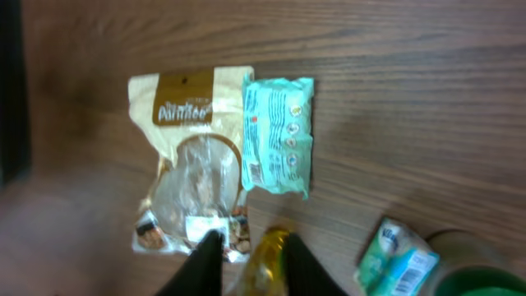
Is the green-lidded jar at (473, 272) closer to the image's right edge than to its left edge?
Yes.
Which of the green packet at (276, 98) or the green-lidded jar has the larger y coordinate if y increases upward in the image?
The green packet.
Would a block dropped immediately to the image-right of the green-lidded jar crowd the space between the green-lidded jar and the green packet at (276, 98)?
No.
